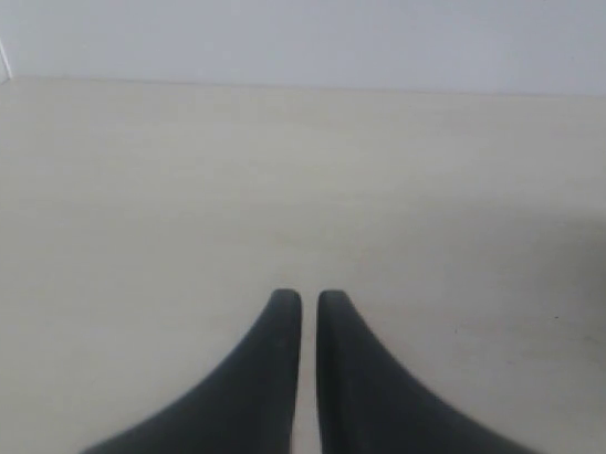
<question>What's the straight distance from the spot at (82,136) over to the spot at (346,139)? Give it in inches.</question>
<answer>about 10.9 inches</answer>
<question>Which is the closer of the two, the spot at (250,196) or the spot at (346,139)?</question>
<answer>the spot at (250,196)</answer>
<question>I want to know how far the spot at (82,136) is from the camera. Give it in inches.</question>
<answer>about 22.7 inches</answer>
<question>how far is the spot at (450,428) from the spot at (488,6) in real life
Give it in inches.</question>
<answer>about 24.0 inches</answer>
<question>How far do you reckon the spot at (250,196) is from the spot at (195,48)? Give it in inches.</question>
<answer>about 10.8 inches</answer>
